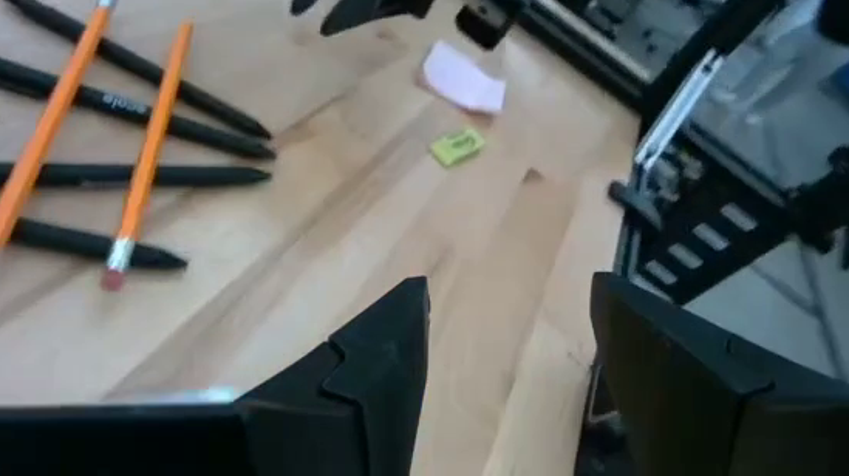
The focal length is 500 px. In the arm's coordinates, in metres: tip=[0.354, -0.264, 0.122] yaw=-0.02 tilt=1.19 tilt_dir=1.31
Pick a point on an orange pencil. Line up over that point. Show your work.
Orange pencil: pixel (118, 261)
Spot straight below the gripper: (307, 458)
Offset right in the image ≈ -0.089 m
Offset up in the image ≈ 0.053 m
Image right, in the arm's axes = (cos(yaw), sin(yaw)) = (cos(-0.02), sin(-0.02)) = (1.000, -0.020)
Image up, in the arm's axes = (-sin(yaw), cos(yaw)) = (0.020, 1.000)
Move = offset right × image right + offset up × image up = -0.089 × (1.000, -0.020) + 0.053 × (0.020, 1.000) = (-0.088, 0.055) m
New position = tip + move = (0.354, -0.264) + (-0.088, 0.055) = (0.266, -0.209) m
Length of the move = √((-0.088)² + 0.055²) = 0.104 m
Lined up to begin with (within 0.02 m)? 0.104 ≥ 0.02, so no
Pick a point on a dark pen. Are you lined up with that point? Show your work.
Dark pen: pixel (45, 14)
Spot straight below the gripper: (307, 458)
Offset right in the image ≈ -0.181 m
Offset up in the image ≈ 0.185 m
Image right, in the arm's axes = (cos(yaw), sin(yaw)) = (cos(-0.02), sin(-0.02)) = (1.000, -0.020)
Image up, in the arm's axes = (-sin(yaw), cos(yaw)) = (0.020, 1.000)
Move = offset right × image right + offset up × image up = -0.181 × (1.000, -0.020) + 0.185 × (0.020, 1.000) = (-0.177, 0.189) m
New position = tip + move = (0.354, -0.264) + (-0.177, 0.189) = (0.177, -0.075) m
Length of the move = √((-0.177)² + 0.189²) = 0.259 m
Lined up (within 0.02 m)? 0.259 ≥ 0.02, so no
